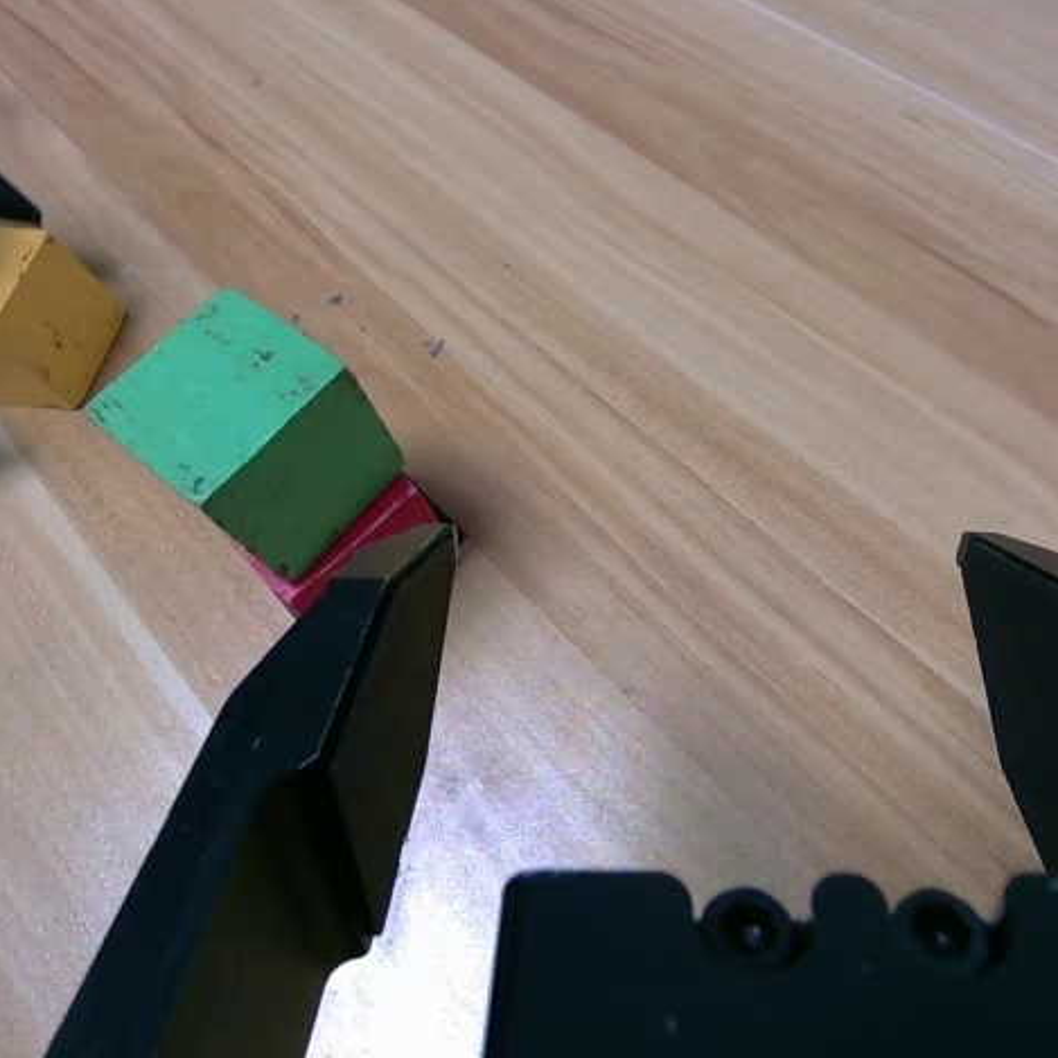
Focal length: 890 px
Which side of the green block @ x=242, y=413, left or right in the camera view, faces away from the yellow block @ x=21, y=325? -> Right.
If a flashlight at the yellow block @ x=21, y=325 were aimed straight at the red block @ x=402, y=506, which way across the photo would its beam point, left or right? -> Right.
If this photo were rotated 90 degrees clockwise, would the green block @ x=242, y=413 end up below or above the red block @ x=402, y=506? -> Above.
